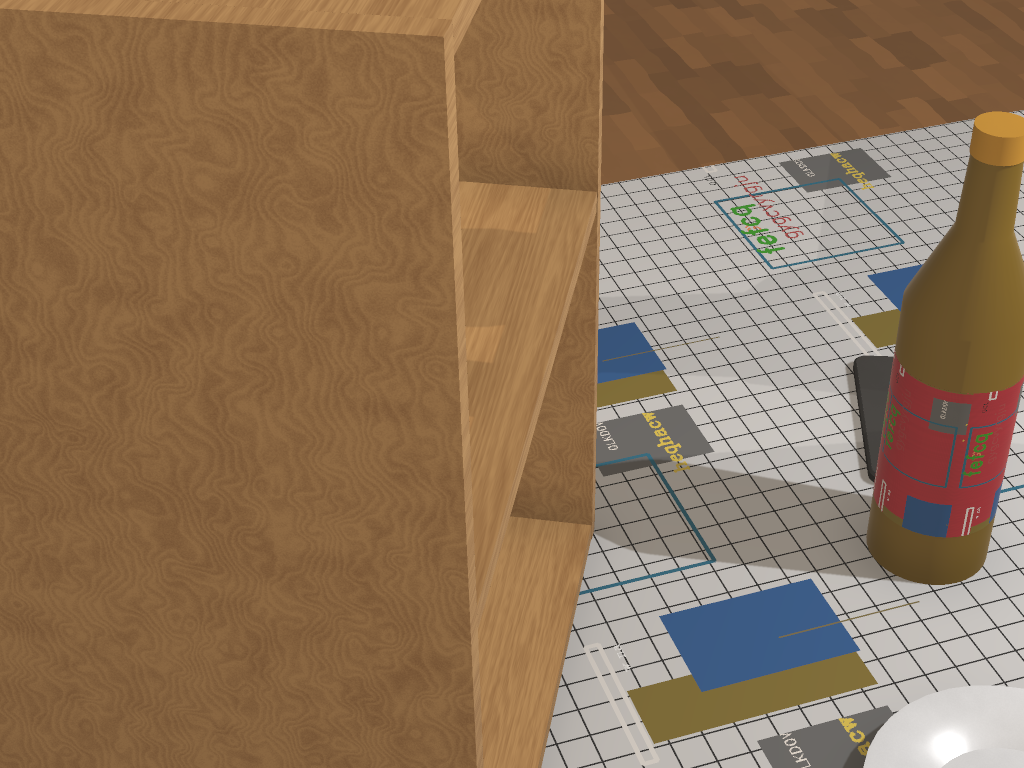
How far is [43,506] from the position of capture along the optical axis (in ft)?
2.04

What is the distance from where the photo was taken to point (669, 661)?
3.140 ft

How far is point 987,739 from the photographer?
89.7cm

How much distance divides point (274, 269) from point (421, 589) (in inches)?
5.74

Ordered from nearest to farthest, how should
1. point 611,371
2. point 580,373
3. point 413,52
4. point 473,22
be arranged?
point 413,52 → point 473,22 → point 580,373 → point 611,371

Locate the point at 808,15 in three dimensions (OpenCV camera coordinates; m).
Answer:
(0.697, -0.866, 3.775)

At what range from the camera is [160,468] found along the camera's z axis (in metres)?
0.60

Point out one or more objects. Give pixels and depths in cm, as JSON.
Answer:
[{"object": "bottle", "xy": [956, 378], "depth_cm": 91.2}]

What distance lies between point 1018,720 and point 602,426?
0.36 m

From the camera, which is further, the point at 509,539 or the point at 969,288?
the point at 509,539

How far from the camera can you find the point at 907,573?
100.7 cm

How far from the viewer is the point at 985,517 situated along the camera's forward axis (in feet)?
3.22

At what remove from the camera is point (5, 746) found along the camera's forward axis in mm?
717

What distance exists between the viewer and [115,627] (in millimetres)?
655

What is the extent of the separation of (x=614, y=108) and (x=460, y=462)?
291.4cm

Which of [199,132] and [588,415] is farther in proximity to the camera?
[588,415]

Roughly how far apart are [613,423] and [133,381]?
0.61 metres

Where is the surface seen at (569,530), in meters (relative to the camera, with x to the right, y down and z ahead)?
(0.037, 0.094, 1.034)
